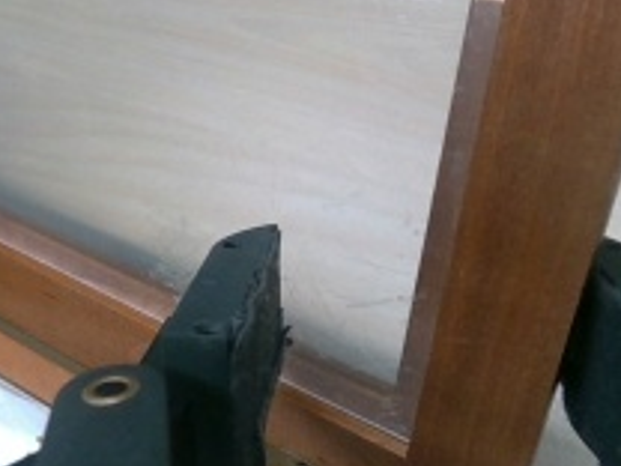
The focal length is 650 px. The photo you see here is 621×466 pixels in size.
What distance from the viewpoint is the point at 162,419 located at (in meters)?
0.063

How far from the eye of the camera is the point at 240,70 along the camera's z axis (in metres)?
0.255

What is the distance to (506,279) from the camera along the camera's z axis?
76 millimetres

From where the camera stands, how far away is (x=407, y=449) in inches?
3.38

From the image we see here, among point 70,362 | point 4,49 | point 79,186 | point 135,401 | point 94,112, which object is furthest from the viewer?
point 4,49

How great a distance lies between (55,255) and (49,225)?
0.098m

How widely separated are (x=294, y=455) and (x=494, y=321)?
0.121 ft

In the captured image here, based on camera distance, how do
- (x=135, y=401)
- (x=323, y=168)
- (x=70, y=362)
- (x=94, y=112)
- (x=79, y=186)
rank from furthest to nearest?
(x=94, y=112) > (x=79, y=186) > (x=323, y=168) > (x=70, y=362) > (x=135, y=401)

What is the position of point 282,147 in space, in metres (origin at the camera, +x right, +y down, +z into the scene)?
(-0.009, -0.030, 0.228)

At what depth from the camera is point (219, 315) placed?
7.5 cm

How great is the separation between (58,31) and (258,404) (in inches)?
10.57

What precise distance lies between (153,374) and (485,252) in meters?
0.040

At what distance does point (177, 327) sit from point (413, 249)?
0.421ft

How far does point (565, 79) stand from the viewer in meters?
0.066

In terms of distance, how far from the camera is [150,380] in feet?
0.227

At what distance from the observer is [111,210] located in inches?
9.15

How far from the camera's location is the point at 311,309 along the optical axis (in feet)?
0.627

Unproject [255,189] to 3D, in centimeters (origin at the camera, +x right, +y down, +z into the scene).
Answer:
(-1.8, -1.5, 22.1)

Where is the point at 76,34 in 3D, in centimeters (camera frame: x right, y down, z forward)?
(-10.3, -8.8, 29.6)

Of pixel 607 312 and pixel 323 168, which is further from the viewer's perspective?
pixel 323 168

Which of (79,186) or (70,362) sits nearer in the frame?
(70,362)

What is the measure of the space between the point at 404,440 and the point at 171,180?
16.4 cm
